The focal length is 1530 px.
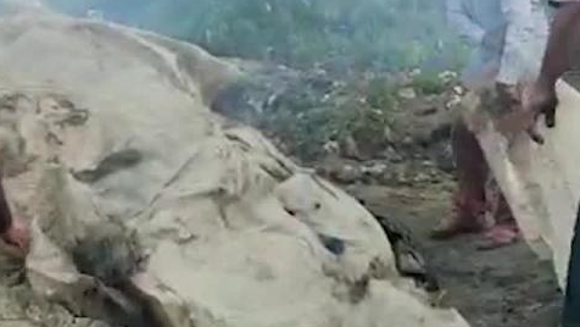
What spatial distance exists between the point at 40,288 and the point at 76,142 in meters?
0.79

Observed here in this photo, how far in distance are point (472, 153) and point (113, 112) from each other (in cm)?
221

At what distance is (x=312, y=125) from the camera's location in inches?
352

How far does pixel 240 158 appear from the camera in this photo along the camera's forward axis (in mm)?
4814

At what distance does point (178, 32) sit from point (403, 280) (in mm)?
4220

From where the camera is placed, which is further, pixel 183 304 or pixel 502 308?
pixel 502 308

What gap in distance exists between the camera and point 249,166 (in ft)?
15.8

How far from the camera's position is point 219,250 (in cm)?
429

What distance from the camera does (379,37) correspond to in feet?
36.0

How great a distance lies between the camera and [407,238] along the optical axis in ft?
18.9

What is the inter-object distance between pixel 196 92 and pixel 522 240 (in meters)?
1.69

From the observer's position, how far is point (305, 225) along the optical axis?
4762mm

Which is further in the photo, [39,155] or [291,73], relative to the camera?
[291,73]

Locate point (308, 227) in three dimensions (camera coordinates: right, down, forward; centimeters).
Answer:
(6, 20, 479)

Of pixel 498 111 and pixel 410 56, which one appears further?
pixel 410 56

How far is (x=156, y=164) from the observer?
465 centimetres

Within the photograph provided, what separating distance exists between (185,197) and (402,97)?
5.52 meters

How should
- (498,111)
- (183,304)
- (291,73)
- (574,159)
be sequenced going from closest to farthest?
(183,304) < (574,159) < (498,111) < (291,73)

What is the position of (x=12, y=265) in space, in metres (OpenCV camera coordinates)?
(-0.76, 0.28, 4.16)

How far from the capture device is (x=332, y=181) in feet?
26.8

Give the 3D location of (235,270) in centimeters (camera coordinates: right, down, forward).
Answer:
(-15, 29, 421)

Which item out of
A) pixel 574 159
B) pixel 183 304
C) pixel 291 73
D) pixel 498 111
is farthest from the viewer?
pixel 291 73

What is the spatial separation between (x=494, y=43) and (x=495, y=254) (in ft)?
3.02
